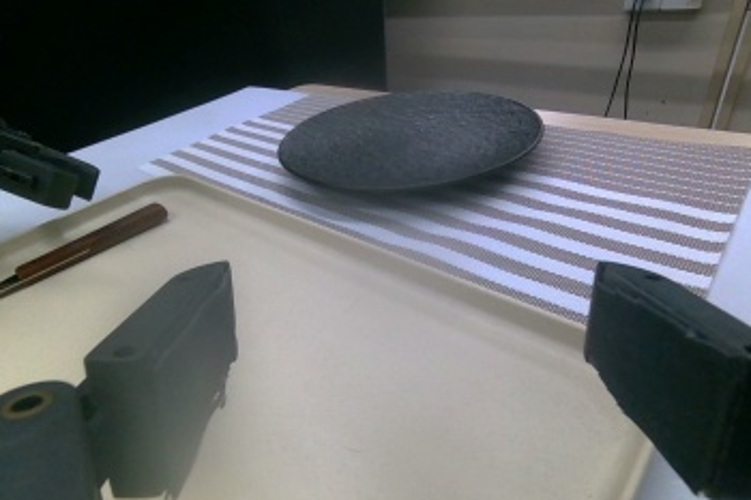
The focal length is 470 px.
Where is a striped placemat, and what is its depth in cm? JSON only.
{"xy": [623, 198], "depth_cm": 29.0}
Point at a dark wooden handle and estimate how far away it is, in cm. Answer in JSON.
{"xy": [140, 219], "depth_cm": 32.5}
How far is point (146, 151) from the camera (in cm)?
47.6
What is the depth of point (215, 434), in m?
0.18
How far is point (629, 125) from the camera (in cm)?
43.7
